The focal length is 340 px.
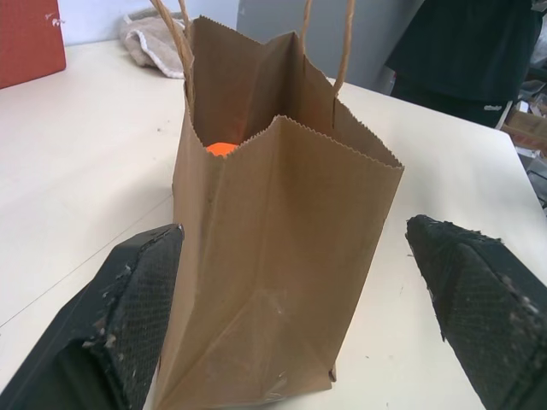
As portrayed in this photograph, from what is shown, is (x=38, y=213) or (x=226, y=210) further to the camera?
(x=38, y=213)

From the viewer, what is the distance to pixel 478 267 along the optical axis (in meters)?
0.07

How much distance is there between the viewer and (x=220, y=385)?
0.568ft

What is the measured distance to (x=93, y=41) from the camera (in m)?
0.62

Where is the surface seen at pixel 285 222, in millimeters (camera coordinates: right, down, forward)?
(5, 8, 150)

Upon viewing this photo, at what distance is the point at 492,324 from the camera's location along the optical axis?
65mm

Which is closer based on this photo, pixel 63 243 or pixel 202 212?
pixel 202 212

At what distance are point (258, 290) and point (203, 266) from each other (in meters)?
0.05

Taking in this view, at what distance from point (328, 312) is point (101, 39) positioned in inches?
27.18

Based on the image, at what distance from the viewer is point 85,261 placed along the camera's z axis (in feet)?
0.81

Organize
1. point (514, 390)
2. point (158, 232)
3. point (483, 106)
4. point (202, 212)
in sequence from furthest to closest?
point (483, 106), point (202, 212), point (158, 232), point (514, 390)

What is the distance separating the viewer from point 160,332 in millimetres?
79

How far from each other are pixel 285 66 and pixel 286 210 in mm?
144

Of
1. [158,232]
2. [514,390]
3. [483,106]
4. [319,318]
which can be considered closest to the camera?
[514,390]

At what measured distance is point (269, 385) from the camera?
0.18 metres

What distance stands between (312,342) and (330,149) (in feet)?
0.36

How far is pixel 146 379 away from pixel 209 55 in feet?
0.77

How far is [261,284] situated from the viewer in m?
0.17

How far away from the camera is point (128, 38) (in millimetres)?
562

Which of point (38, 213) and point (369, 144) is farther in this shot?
point (38, 213)

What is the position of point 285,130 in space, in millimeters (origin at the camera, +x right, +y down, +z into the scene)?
(5, -29, 132)

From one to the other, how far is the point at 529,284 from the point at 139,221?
276mm

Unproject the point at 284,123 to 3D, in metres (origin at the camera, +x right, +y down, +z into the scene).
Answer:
(0.004, -0.032, 0.131)
